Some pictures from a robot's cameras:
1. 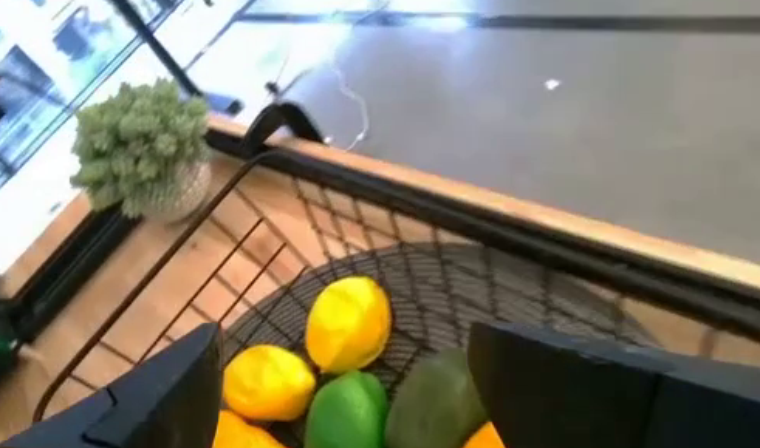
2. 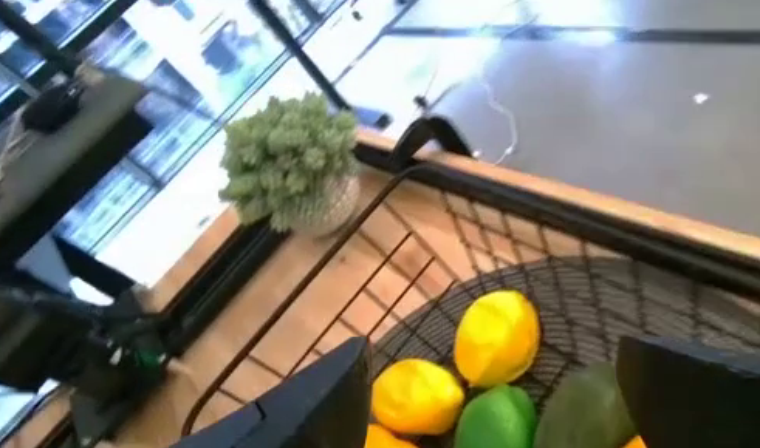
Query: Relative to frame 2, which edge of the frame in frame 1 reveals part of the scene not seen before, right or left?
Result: right
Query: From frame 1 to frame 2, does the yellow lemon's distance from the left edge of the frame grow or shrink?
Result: grow
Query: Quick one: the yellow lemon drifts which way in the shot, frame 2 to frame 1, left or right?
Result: left
